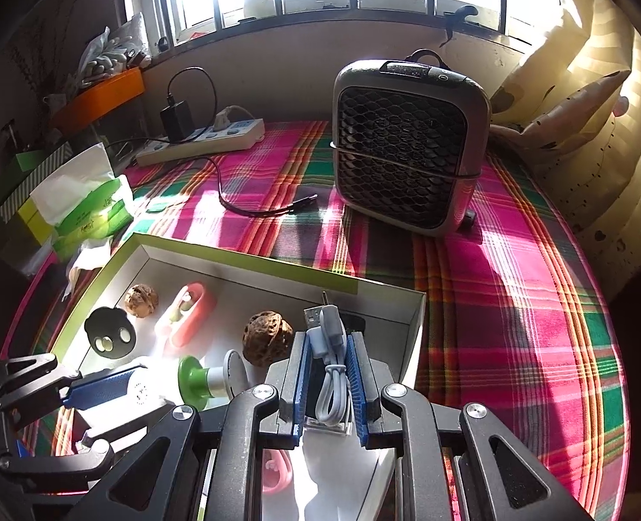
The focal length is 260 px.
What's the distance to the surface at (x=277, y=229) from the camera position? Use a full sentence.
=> By my estimate, the surface at (x=277, y=229) is 22.6 centimeters from the camera.
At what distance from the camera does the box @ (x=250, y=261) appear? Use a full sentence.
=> The box @ (x=250, y=261) lies at roughly 16.1 centimeters from the camera.
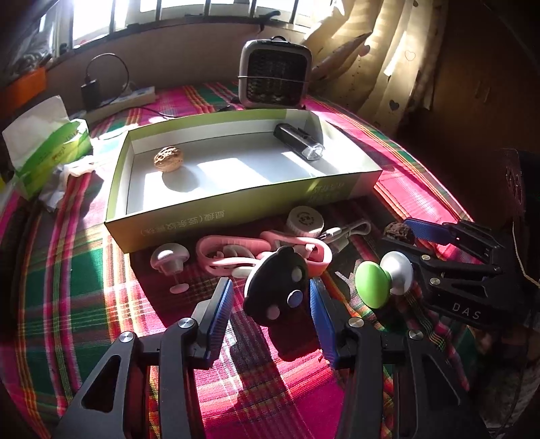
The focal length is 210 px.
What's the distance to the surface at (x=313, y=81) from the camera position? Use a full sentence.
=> By my estimate, the surface at (x=313, y=81) is 50.9 centimeters from the camera.
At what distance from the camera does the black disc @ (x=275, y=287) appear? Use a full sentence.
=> The black disc @ (x=275, y=287) lies at roughly 10.5 centimeters from the camera.
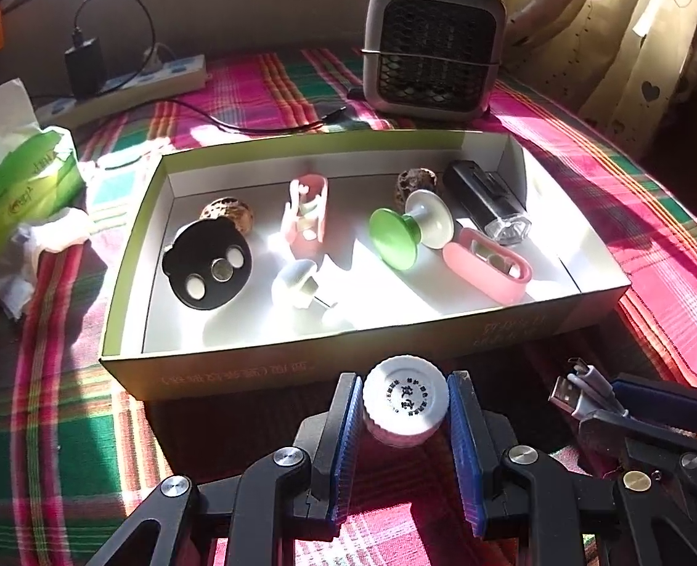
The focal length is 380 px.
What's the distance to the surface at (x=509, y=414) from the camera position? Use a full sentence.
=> By my estimate, the surface at (x=509, y=414) is 14.7 centimeters from the camera.
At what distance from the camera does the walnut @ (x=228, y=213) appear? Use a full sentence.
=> The walnut @ (x=228, y=213) lies at roughly 18.8 centimeters from the camera.
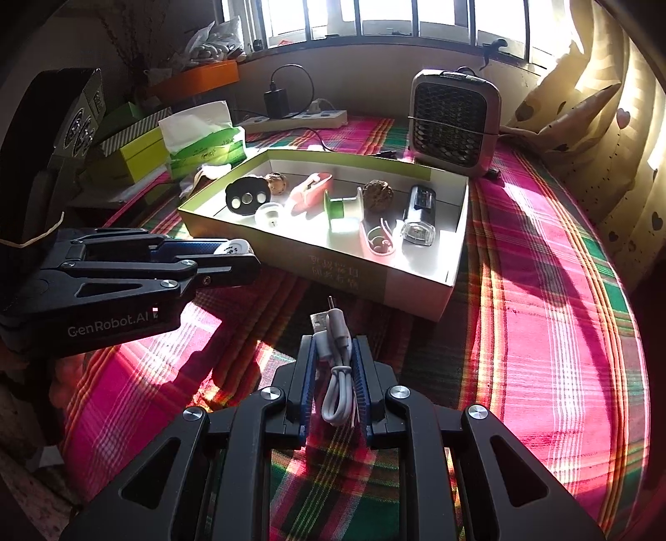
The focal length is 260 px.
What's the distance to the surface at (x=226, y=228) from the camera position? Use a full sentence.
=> By my estimate, the surface at (x=226, y=228) is 18.5 centimeters from the camera.
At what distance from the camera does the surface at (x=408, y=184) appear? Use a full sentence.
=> The surface at (x=408, y=184) lies at roughly 23.9 centimeters from the camera.
